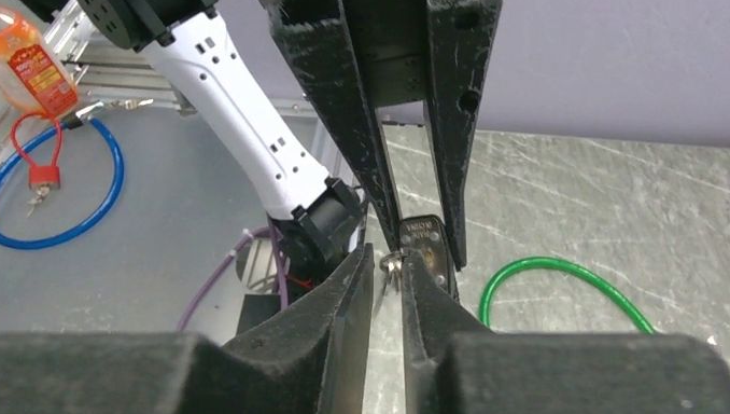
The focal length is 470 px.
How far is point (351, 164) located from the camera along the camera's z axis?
0.17 m

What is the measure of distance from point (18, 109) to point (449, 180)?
0.81 m

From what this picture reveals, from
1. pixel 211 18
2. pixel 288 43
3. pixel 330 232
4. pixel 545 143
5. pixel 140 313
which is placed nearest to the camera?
pixel 288 43

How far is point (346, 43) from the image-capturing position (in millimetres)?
135

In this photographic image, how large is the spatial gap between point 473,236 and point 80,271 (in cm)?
50.2

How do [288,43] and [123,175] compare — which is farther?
[123,175]

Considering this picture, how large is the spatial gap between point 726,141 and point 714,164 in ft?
0.32

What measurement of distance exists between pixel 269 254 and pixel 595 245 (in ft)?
1.43

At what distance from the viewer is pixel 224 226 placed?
0.64 m

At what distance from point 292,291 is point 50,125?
481 mm

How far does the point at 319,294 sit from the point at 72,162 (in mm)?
738

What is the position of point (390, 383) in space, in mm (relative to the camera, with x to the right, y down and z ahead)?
(29, 196, 522)

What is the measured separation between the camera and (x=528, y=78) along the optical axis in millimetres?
681

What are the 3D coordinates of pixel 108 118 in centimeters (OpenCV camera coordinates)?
(-40.3, -14.0, 76.4)

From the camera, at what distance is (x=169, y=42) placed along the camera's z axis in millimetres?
384

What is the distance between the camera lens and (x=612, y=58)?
638 mm

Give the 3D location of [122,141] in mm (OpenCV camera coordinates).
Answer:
(-366, -99, 735)

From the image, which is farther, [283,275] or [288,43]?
[283,275]

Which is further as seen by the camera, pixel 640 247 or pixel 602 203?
pixel 602 203

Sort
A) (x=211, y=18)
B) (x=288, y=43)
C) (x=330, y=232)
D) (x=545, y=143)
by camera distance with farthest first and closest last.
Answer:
(x=545, y=143)
(x=330, y=232)
(x=211, y=18)
(x=288, y=43)

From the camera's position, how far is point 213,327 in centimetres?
56.1

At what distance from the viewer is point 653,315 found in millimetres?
553

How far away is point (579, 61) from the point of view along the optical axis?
2.126 feet
